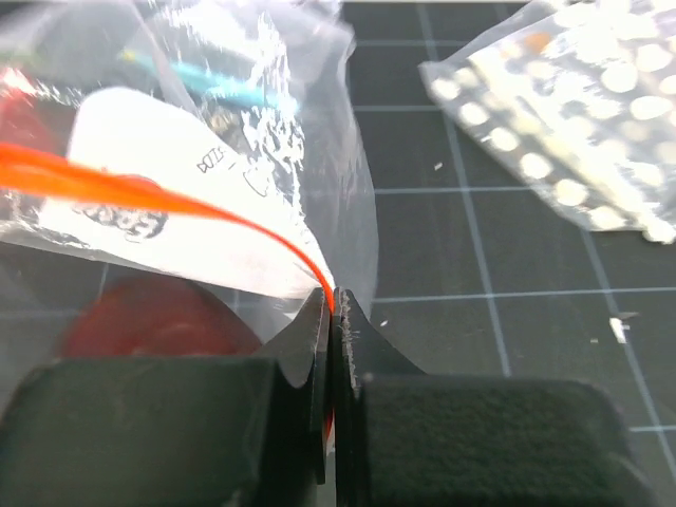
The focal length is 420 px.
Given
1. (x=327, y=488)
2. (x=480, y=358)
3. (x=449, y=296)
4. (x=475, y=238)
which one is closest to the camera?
(x=327, y=488)

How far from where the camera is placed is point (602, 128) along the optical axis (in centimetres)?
42.0

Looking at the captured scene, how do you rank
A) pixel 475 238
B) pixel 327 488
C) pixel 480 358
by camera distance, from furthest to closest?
pixel 475 238 → pixel 480 358 → pixel 327 488

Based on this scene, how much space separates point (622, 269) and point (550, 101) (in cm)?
18.9

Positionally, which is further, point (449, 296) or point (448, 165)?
point (448, 165)

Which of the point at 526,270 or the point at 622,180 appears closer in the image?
the point at 526,270

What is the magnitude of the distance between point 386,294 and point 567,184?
21.5 centimetres

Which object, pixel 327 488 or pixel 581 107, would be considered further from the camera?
pixel 581 107

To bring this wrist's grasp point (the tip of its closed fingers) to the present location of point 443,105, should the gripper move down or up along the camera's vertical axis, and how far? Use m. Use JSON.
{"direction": "up", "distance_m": 0.172}

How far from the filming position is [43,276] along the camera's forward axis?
1.093ft

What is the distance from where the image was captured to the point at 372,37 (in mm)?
488

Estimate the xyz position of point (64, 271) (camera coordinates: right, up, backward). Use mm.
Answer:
(-225, -16, -336)

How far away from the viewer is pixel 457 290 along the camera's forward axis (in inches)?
13.51

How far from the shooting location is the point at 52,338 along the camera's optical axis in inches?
12.23

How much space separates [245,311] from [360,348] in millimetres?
250

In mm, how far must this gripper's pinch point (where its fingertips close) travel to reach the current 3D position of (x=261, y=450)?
114

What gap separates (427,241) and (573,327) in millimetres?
136

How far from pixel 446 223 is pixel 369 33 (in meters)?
0.27

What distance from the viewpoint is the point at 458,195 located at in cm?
38.8

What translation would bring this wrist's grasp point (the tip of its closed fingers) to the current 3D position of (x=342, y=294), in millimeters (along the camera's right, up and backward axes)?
(4, 4, 9)

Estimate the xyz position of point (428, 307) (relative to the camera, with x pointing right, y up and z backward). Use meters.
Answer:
(0.072, -0.045, -0.336)

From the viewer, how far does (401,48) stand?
0.48 metres

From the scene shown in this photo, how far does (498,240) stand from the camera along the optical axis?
0.37 m

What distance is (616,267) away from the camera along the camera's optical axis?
36.0cm

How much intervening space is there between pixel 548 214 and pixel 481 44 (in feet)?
0.72

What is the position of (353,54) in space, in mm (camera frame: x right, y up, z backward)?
(16, 228, -472)

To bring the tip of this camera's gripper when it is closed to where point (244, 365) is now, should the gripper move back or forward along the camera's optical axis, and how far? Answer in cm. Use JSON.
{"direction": "back", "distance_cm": 11.5}
